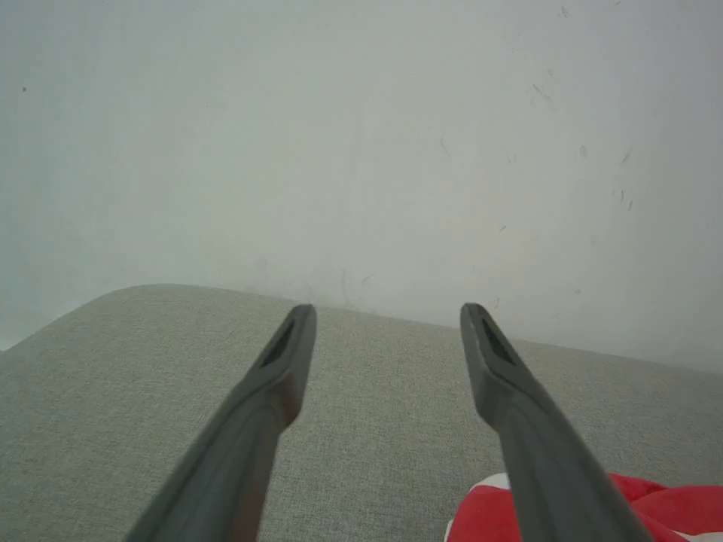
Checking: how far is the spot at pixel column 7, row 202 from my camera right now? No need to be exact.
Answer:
683 millimetres
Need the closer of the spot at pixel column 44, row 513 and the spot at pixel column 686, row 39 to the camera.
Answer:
the spot at pixel column 44, row 513
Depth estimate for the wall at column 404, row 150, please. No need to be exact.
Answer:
543 millimetres
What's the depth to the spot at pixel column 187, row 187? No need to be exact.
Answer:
619 millimetres
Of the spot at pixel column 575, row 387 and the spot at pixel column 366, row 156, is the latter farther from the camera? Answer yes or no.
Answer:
yes
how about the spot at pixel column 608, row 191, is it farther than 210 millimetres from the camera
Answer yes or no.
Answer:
yes
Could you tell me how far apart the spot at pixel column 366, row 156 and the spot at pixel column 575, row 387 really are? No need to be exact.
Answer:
410 millimetres
